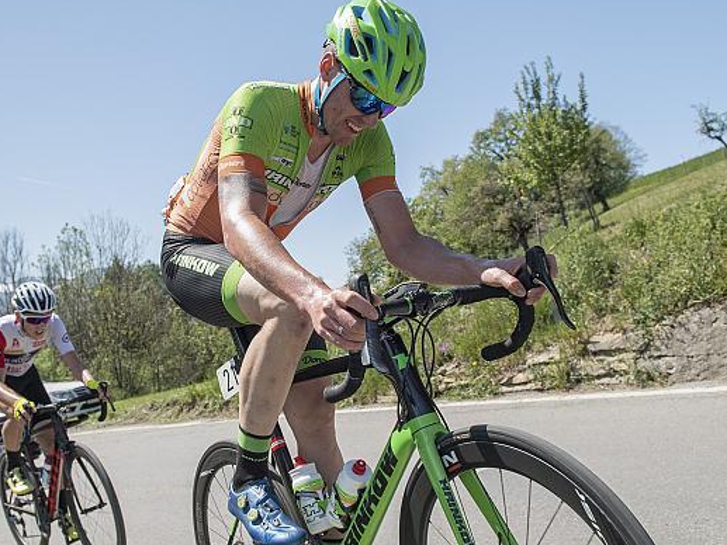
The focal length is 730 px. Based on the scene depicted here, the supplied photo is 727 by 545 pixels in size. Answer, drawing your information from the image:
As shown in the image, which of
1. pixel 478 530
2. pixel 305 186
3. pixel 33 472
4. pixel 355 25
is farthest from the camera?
pixel 33 472

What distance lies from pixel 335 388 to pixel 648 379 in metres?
5.51

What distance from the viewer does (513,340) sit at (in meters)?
2.08

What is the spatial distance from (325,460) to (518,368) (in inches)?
227

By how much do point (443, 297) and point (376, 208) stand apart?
1.01 metres

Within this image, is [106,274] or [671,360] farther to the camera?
[106,274]

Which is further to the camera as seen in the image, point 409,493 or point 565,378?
point 565,378

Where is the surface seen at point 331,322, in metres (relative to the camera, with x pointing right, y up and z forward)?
(-0.08, -0.13, 1.87)

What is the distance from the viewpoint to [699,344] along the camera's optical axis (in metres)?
6.79

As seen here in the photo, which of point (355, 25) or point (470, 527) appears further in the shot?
point (355, 25)

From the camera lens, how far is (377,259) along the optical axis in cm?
6574

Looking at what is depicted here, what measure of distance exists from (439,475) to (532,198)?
2341 inches

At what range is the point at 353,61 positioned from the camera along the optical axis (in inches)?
97.7

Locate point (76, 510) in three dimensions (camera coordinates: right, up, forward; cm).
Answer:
(-209, -173, 537)

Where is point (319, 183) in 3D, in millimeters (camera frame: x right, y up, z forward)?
(-178, 367, 3040)

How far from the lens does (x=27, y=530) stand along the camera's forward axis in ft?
19.3

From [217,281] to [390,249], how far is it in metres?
0.72

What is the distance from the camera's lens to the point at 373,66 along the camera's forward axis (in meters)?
2.45

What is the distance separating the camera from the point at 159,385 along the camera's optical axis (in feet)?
90.3

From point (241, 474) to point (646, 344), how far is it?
5.60 metres

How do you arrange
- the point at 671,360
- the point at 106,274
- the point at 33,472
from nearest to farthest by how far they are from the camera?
the point at 33,472 < the point at 671,360 < the point at 106,274

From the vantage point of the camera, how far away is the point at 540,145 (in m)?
46.0

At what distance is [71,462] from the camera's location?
542 cm
